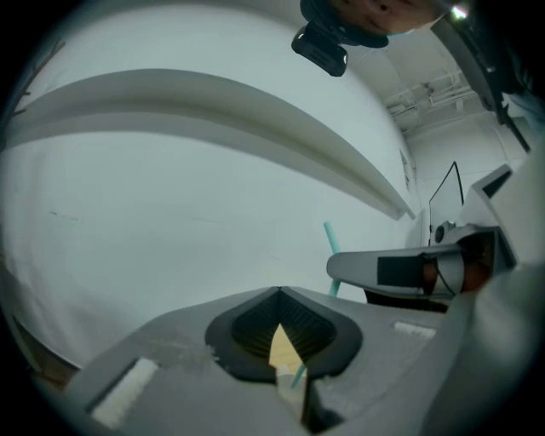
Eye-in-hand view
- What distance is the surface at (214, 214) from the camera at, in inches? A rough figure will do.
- About 15 in
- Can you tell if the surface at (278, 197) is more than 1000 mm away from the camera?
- No
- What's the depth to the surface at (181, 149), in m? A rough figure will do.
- About 0.34 m
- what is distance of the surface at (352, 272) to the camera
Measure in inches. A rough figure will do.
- About 4 in
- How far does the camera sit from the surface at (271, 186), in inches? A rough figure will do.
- About 19 in
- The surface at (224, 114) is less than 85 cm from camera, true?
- Yes
